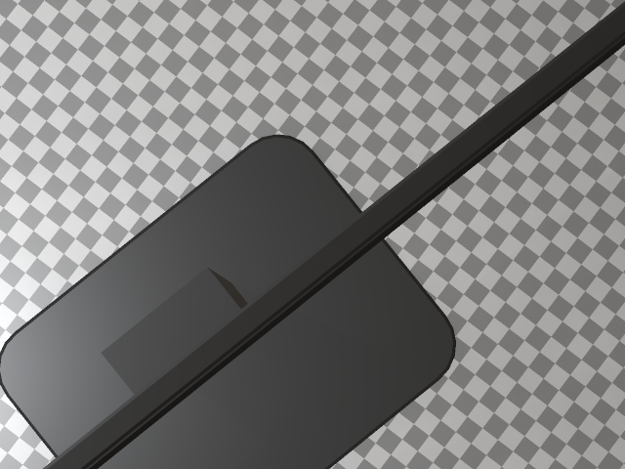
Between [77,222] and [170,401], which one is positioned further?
[77,222]

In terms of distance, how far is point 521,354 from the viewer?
980 mm

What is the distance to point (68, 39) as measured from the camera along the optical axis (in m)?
0.986

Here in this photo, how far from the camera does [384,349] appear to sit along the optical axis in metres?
0.969

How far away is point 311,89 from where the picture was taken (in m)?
0.986

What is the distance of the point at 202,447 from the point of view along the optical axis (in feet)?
3.167

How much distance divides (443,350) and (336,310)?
0.211 feet

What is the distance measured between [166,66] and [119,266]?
11.7 cm

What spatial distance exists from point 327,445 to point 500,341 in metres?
0.114

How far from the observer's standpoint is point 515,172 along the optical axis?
985 millimetres

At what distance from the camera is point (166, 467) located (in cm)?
96.4

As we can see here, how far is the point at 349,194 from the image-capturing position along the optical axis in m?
0.983

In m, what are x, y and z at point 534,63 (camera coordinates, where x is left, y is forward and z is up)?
(-0.127, 0.988, 0.098)

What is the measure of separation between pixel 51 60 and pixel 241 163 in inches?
4.90

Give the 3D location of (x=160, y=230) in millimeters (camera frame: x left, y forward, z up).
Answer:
(85, 971, 2)

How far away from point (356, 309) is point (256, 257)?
0.208 ft

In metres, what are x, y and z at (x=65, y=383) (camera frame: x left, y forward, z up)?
(0.138, 0.966, -0.083)

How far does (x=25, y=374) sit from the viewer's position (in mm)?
966

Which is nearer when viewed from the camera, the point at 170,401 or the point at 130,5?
the point at 170,401

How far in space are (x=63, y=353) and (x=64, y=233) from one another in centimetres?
6.8
